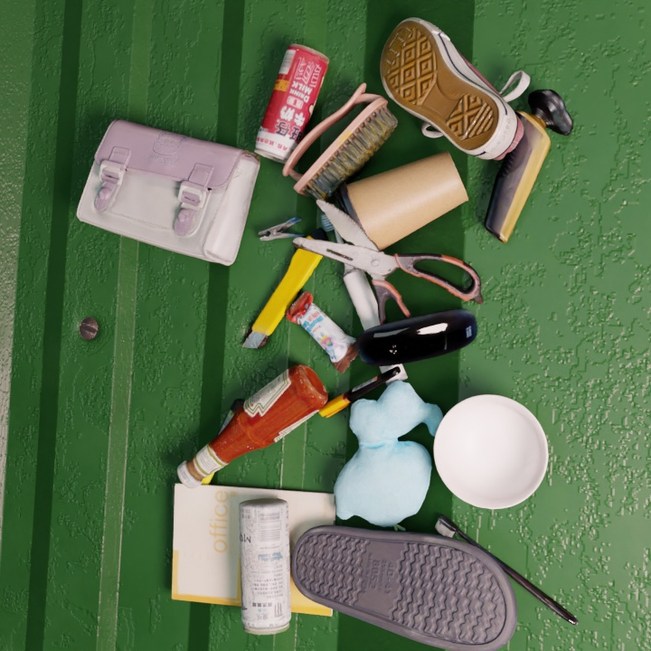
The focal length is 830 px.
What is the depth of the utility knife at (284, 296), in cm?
101.0
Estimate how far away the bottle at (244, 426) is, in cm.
99.0
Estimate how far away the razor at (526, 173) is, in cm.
90.3
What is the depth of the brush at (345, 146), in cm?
96.8
